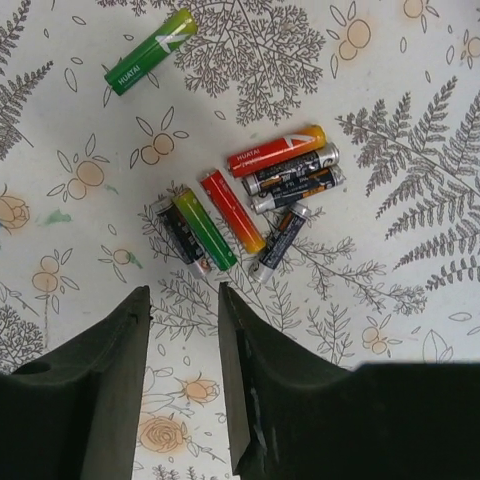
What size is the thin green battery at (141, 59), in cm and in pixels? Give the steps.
Physical size ≈ 4.2 cm
Opposite edges: (111, 85), (192, 17)
Size in the image = √((192 - 111)² + (85 - 17)²) = 106 px
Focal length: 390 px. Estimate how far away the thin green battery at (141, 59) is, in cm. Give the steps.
Distance = focal length × physical size / size in the image = 390 × 4.2 / 106 = 15.5 cm
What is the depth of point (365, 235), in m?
0.195
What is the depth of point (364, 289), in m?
0.205
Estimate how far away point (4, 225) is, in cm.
18.9
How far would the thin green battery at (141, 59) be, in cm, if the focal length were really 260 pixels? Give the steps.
Distance = focal length × physical size / size in the image = 260 × 4.2 / 106 = 10.3 cm
